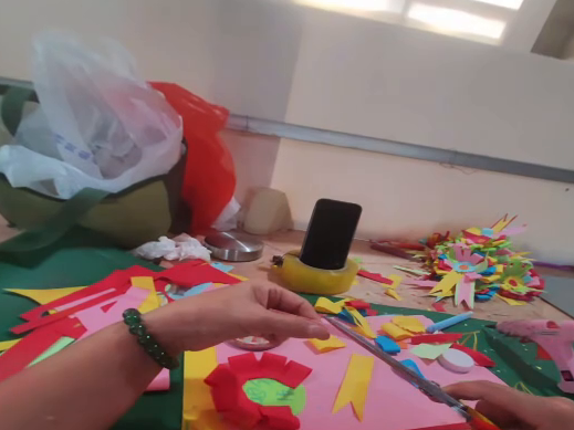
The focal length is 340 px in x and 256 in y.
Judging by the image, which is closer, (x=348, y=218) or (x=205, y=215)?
(x=348, y=218)

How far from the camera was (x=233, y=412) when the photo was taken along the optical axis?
0.23 meters

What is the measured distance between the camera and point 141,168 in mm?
461

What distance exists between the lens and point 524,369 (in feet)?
1.22

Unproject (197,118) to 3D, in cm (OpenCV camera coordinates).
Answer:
(-11.1, -15.0, 48.2)

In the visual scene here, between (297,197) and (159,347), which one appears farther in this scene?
(297,197)

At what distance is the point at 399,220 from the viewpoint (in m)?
0.80

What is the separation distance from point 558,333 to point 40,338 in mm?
560

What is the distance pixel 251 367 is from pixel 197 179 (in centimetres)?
43.1

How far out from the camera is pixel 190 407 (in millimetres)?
238

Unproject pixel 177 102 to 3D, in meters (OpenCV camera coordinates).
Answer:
(-0.128, -0.167, 0.464)

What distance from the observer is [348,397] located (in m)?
0.27

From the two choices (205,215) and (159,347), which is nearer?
(159,347)

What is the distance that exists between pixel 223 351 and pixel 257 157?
540mm

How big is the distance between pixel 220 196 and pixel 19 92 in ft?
0.99

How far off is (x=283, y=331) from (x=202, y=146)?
39.3 cm

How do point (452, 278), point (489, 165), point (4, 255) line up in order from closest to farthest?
point (4, 255), point (452, 278), point (489, 165)

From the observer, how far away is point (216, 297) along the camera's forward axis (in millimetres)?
225

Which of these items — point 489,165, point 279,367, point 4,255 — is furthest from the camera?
point 489,165

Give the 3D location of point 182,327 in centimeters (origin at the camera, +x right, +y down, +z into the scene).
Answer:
(-6.8, 9.4, 20.4)

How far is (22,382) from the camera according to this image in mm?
164

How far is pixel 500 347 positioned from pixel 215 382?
15.00 inches

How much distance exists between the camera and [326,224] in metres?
0.55
